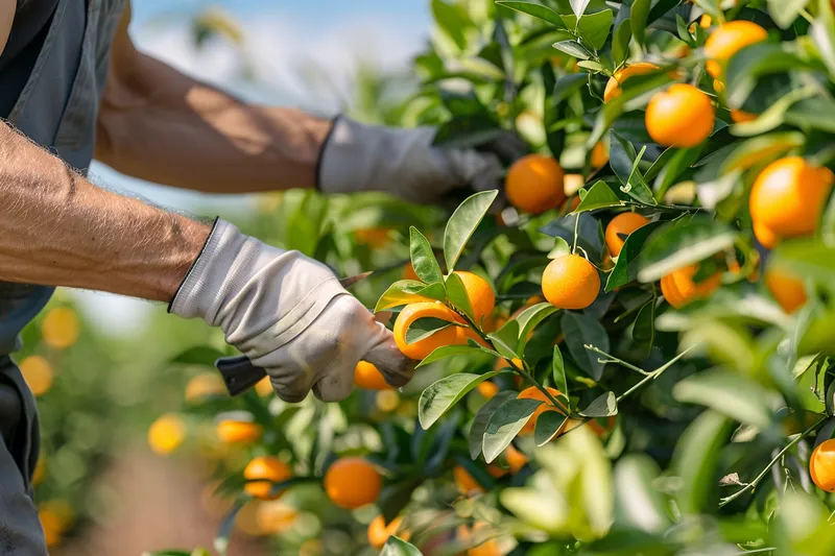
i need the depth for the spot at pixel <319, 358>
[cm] Maybe 121.4 centimetres.
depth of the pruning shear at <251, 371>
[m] 1.296 metres or so.
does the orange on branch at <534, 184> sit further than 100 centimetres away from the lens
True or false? True
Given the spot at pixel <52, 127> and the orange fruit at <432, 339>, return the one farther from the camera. Probably the spot at pixel <52, 127>.
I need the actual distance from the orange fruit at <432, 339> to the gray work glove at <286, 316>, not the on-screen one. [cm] Approximately 16.7 centimetres.
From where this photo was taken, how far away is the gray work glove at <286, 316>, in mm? The depth is 1220 millimetres.
